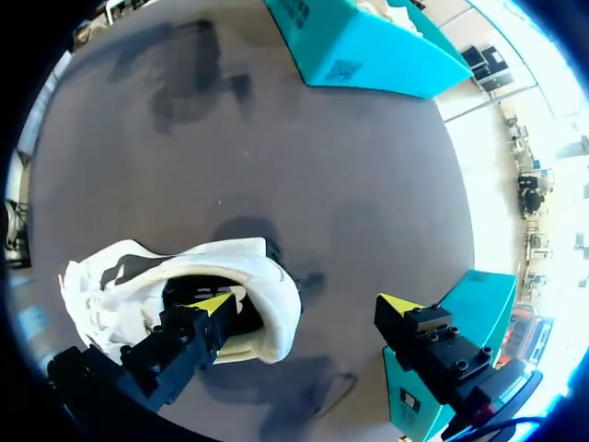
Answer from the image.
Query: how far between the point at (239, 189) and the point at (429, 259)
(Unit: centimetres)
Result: Roughly 30.5 cm in a straight line.
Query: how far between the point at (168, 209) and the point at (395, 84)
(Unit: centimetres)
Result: Roughly 37.0 cm in a straight line.
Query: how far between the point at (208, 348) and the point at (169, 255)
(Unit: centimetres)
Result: Roughly 14.5 cm in a straight line.
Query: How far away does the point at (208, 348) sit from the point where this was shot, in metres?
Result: Its depth is about 0.065 m.
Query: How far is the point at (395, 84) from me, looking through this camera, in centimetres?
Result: Maybe 23.2 cm.
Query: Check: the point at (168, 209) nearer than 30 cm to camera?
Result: yes
